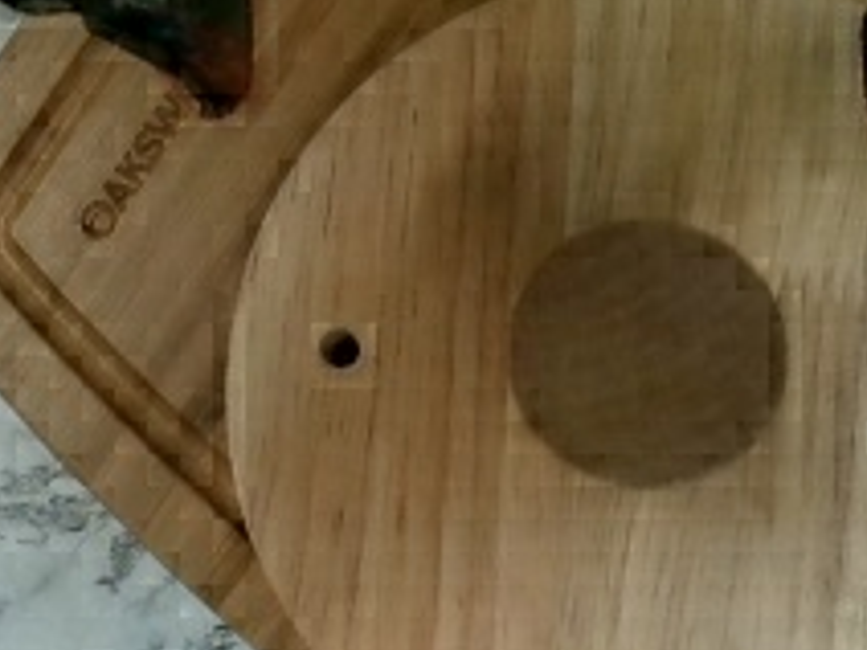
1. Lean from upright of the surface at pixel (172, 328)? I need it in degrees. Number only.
88
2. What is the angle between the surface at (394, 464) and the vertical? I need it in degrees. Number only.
89
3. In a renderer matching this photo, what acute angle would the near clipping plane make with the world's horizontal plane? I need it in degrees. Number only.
12
